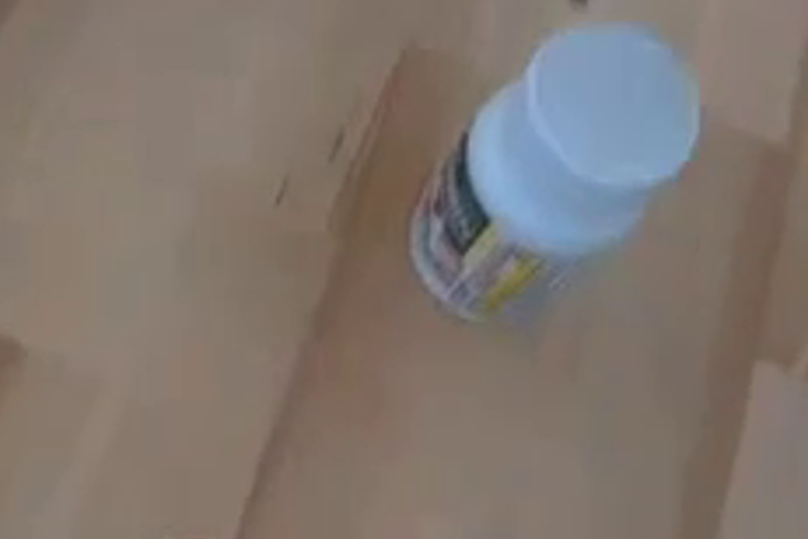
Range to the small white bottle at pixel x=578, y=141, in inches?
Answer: 10 in
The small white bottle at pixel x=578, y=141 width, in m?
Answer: 0.05 m
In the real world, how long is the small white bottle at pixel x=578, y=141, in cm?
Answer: 9 cm
